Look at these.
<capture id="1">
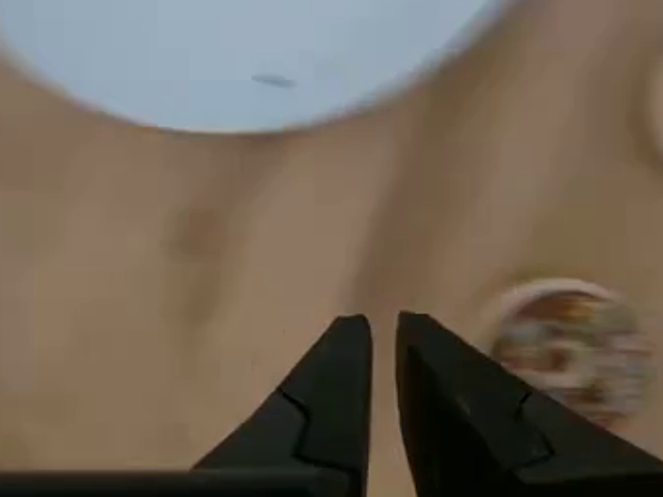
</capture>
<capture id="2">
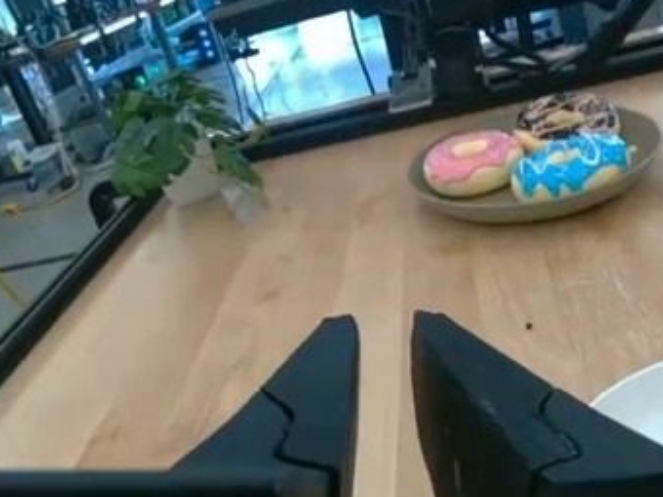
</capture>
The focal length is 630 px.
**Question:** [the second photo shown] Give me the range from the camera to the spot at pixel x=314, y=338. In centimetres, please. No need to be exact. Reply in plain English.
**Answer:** The distance between the lens and the spot at pixel x=314, y=338 is 10 cm.

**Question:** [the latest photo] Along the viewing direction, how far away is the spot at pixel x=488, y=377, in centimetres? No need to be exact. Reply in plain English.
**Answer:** The depth of the spot at pixel x=488, y=377 is 8 cm.

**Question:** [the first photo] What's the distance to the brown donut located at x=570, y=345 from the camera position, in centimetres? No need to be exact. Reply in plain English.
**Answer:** The camera is separated from the brown donut located at x=570, y=345 by 18 cm.

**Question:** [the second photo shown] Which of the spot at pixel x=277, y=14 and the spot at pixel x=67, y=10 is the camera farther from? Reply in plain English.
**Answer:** Between the spot at pixel x=277, y=14 and the spot at pixel x=67, y=10, the greater distance from the camera belongs to the spot at pixel x=67, y=10.

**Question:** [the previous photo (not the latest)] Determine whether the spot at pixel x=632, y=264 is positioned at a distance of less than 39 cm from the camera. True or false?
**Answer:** True.

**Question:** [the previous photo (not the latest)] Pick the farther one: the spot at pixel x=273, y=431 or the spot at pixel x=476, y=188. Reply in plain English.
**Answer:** Of the spot at pixel x=273, y=431 and the spot at pixel x=476, y=188, the camera is farther from the spot at pixel x=476, y=188.

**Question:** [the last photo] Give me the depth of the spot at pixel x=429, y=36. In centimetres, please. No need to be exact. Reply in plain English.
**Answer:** From where the picture was taken, the spot at pixel x=429, y=36 is about 67 cm away.

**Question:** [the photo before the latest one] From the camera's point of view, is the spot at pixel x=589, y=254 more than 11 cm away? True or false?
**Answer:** True.

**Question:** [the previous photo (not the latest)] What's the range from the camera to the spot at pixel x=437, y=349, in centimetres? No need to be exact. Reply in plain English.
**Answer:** Seen from the camera, the spot at pixel x=437, y=349 lies at a depth of 9 cm.

